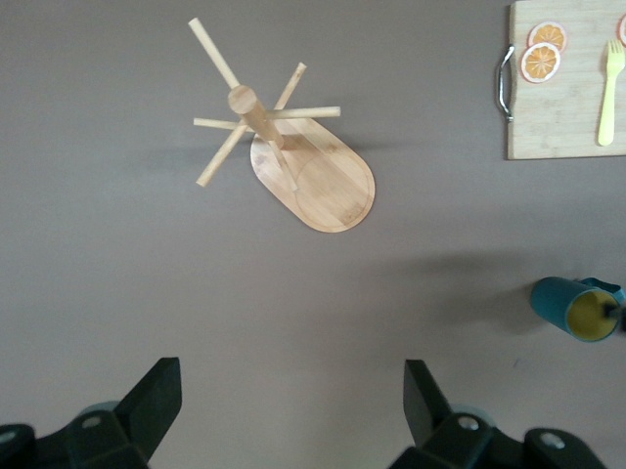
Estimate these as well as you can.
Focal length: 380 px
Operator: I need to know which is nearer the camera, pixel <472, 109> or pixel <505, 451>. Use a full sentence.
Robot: Weighing pixel <472, 109> against pixel <505, 451> for camera distance, the nearer is pixel <505, 451>.
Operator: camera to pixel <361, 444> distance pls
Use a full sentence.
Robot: Relative to the camera, pixel <361, 444> sits at a depth of 67.5 cm.
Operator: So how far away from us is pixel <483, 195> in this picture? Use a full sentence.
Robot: From the viewpoint of this photo, pixel <483, 195> is 62.3 cm away.
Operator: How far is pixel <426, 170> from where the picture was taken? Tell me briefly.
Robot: The scene depth at pixel <426, 170> is 61.7 cm.
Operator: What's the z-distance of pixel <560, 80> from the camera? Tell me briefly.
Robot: The distance between the lens and pixel <560, 80> is 58.5 cm.
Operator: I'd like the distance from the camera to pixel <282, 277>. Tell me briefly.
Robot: The camera sees pixel <282, 277> at a depth of 63.7 cm.
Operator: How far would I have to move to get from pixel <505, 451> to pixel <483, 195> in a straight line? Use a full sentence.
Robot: A straight line from pixel <505, 451> to pixel <483, 195> would be 58.3 cm long.
